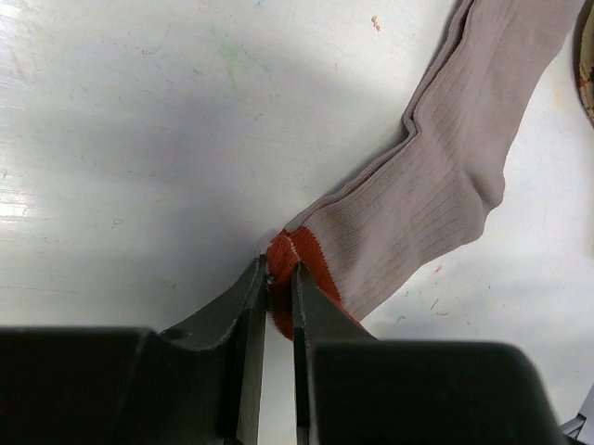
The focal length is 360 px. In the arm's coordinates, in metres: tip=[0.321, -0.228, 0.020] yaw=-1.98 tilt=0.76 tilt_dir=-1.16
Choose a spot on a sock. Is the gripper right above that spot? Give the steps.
Sock: at (421, 201)
Where the gripper would land: (281, 267)
Error right in the picture ≈ 0.088 m
Error up in the picture ≈ 0.014 m
Picture right, in the arm's axes = (cos(yaw), sin(yaw)) = (cos(-1.98), sin(-1.98)) = (-0.398, -0.917)
Picture up, in the arm's axes = (-sin(yaw), cos(yaw)) = (0.917, -0.398)
Move = error right * picture right + error up * picture up = 0.088 * (-0.398, -0.917) + 0.014 * (0.917, -0.398) = (-0.022, -0.086) m
Target = tip + move = (0.321, -0.228) + (-0.022, -0.086) = (0.299, -0.314) m
Length of the move = sqrt((-0.022)^2 + (-0.086)^2) = 0.089 m
Lined up (within 0.02 m)? 0.089 >= 0.02, so no
